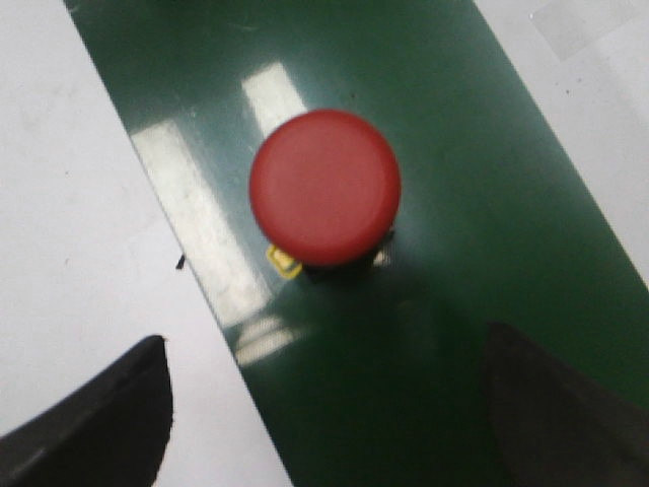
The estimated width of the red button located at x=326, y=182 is 26 millimeters.
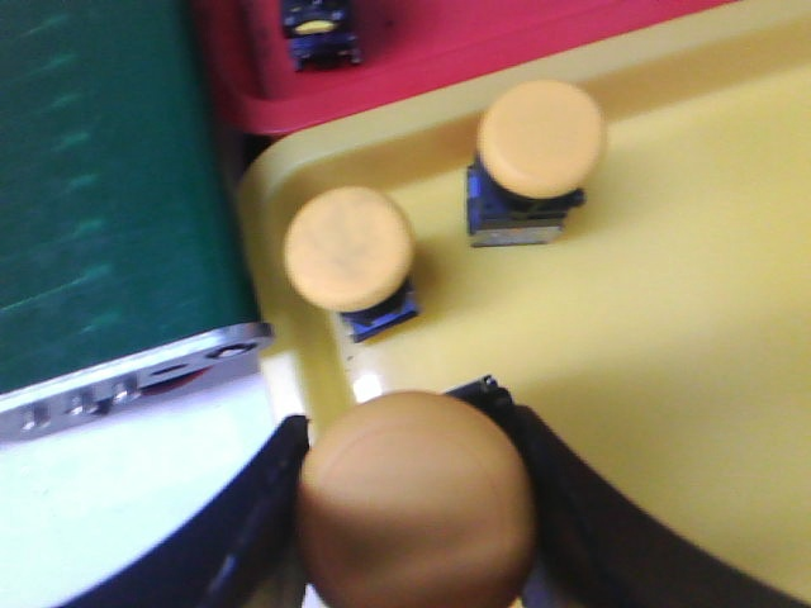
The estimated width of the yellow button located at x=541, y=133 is 37 millimeters.
